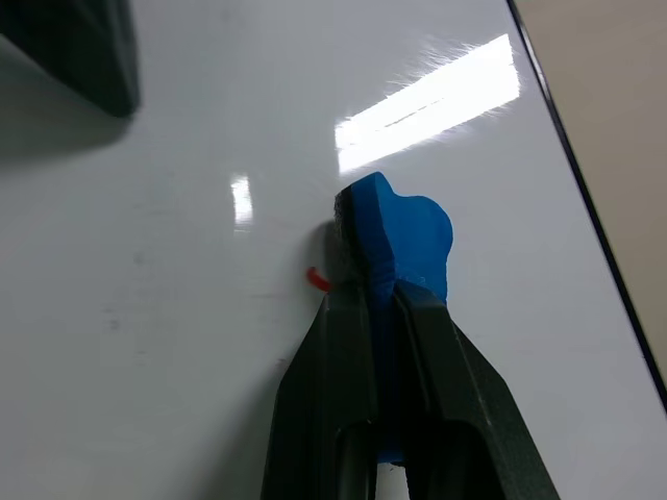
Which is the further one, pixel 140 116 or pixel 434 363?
pixel 140 116

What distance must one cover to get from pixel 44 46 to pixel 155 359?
7.6cm

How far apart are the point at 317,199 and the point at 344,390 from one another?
7.7cm

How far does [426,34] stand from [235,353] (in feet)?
0.458

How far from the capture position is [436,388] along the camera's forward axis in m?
0.063

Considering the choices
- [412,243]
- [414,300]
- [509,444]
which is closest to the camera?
[509,444]

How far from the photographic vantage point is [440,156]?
0.471 ft

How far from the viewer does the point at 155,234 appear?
11.3 cm

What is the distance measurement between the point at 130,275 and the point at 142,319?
0.012 meters

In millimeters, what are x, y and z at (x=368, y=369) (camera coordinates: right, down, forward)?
(6, 19, 65)

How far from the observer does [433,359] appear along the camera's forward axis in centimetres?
6.7

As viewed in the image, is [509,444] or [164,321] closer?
[509,444]

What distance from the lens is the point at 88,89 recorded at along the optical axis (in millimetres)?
98

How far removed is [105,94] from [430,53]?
0.384 feet

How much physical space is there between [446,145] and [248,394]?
105 millimetres

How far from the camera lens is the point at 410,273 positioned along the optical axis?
0.097 m

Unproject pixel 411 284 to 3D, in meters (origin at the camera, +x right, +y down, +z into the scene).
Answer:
(0.018, 0.008, 0.090)

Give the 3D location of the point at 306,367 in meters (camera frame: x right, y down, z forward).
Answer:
(-0.004, 0.020, 0.069)

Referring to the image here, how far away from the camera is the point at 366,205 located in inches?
4.04

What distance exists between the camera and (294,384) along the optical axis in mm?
66

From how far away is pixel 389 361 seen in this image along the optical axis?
0.080m

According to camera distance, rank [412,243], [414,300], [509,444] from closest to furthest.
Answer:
1. [509,444]
2. [414,300]
3. [412,243]

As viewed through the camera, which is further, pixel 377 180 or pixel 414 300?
pixel 377 180
